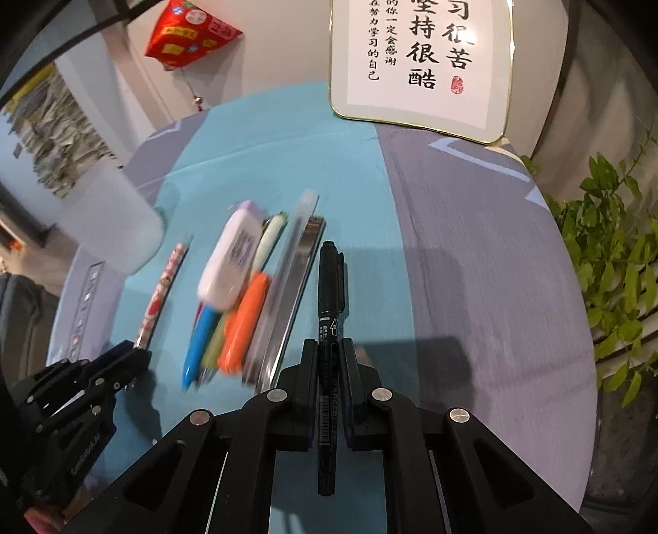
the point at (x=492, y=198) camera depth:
168 mm.
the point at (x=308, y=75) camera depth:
437 mm.
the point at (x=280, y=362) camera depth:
138 mm.
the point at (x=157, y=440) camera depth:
122 mm.
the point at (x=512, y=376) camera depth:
112 mm.
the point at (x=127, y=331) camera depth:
164 mm.
